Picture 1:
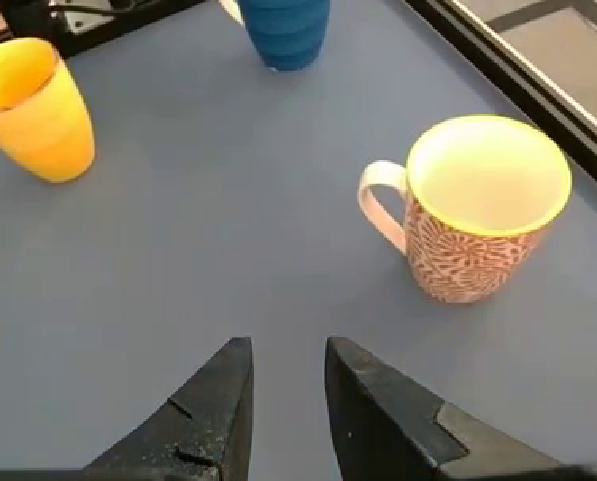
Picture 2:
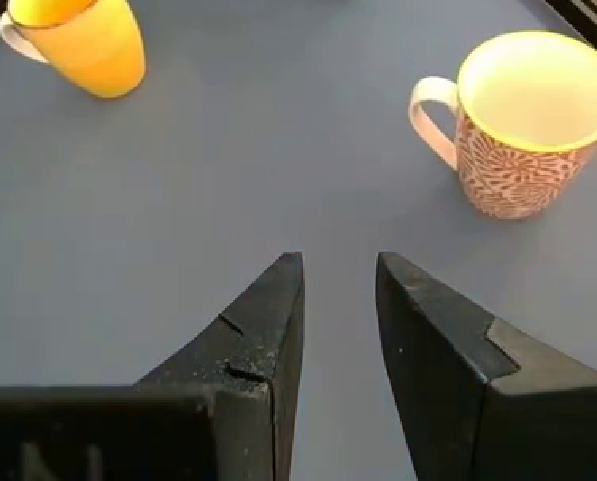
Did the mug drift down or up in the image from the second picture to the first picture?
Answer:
Down.
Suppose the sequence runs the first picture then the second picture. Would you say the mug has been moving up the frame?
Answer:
Yes.
